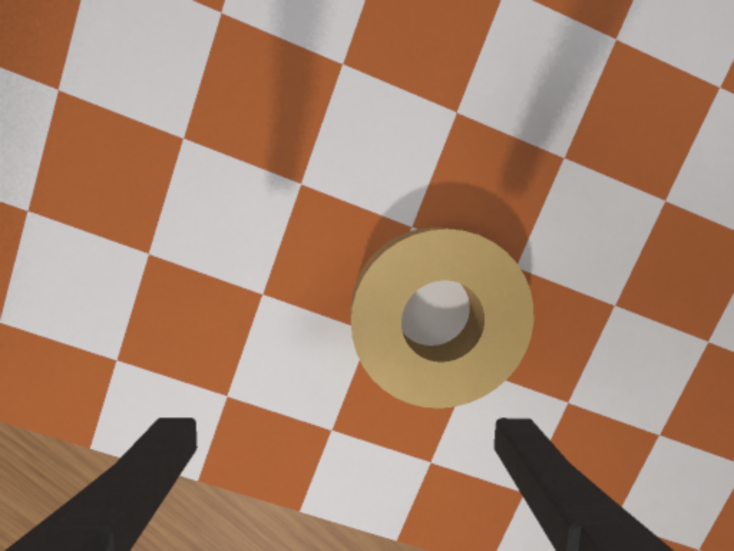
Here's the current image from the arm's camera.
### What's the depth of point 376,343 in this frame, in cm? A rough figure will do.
15

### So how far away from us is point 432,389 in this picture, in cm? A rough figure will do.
15

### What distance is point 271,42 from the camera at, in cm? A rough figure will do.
15

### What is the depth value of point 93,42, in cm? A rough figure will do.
14

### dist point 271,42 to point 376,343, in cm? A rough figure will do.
12

